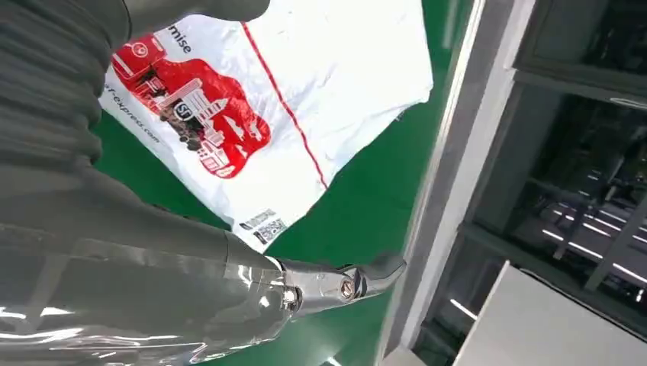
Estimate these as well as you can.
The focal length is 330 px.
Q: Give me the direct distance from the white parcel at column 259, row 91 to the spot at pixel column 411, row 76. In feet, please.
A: 0.8
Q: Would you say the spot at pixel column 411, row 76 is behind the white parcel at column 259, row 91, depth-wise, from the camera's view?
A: yes
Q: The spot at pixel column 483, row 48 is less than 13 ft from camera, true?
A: yes
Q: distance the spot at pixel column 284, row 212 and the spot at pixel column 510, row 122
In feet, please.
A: 8.8
